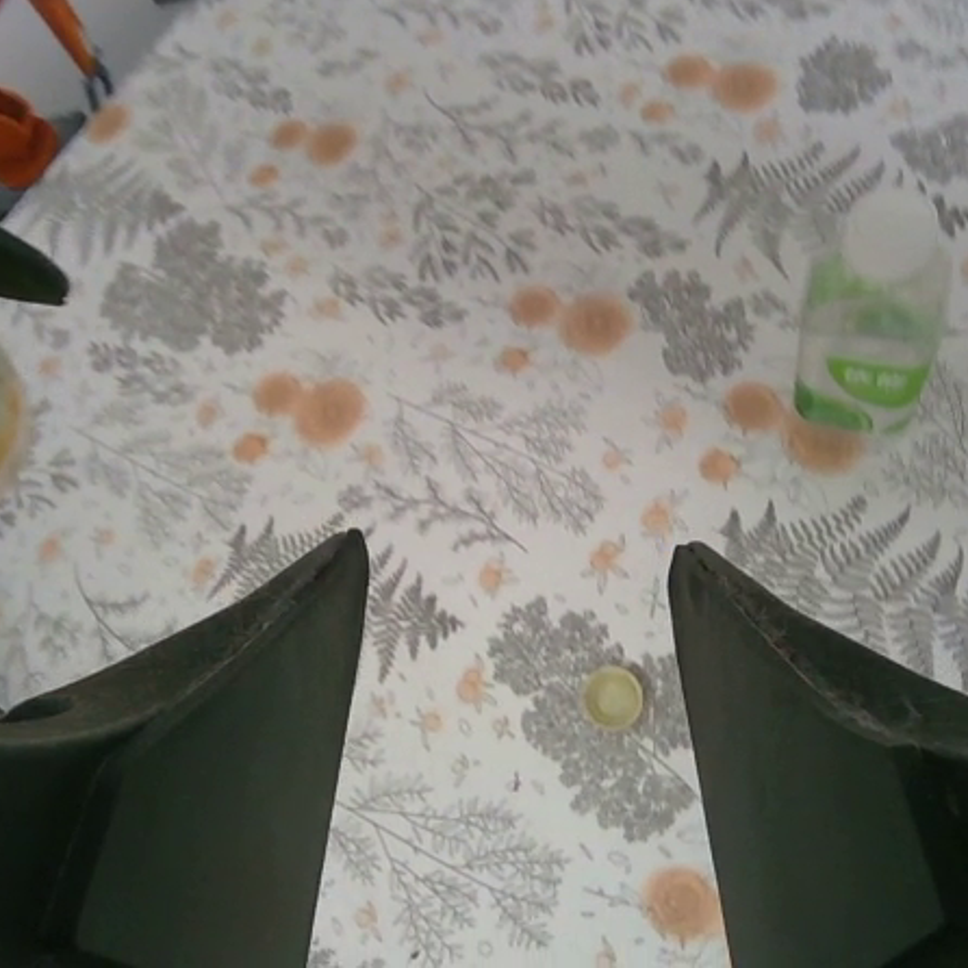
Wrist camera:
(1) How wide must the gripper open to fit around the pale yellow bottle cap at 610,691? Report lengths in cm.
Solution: 2.9 centimetres.
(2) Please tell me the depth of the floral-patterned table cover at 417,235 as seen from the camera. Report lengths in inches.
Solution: 22.5 inches.
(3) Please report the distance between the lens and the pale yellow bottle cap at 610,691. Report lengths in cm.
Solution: 42.5 centimetres.
